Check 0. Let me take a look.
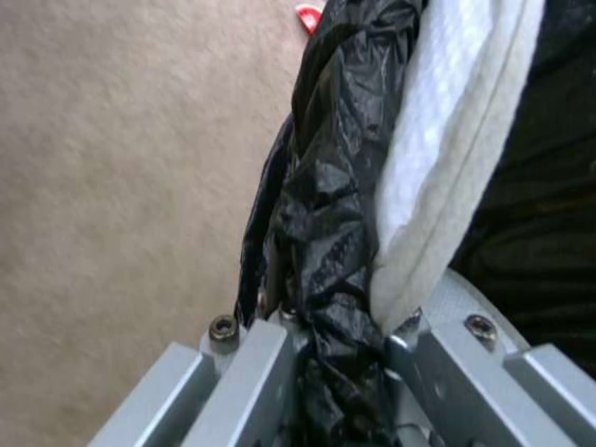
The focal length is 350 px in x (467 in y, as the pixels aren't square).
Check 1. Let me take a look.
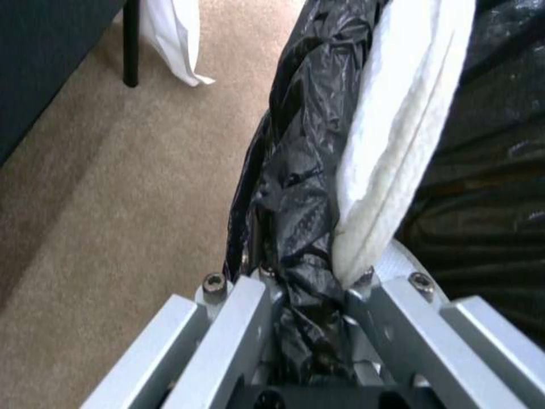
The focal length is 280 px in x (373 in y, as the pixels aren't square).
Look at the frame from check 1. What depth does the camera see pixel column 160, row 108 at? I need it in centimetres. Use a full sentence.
The camera is separated from pixel column 160, row 108 by 54.1 cm.

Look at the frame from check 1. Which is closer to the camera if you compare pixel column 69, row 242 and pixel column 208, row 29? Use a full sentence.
In the depth comparison of pixel column 69, row 242 and pixel column 208, row 29, the closer one is pixel column 69, row 242.

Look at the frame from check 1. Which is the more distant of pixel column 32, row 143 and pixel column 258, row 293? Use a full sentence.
Given pixel column 32, row 143 and pixel column 258, row 293, the farther one from the lens is pixel column 32, row 143.

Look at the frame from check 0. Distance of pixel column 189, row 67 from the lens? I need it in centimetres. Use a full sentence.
From where the picture was taken, pixel column 189, row 67 is about 58.8 cm away.

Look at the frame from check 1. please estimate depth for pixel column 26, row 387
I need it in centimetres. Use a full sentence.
The depth at pixel column 26, row 387 is 33.6 cm.

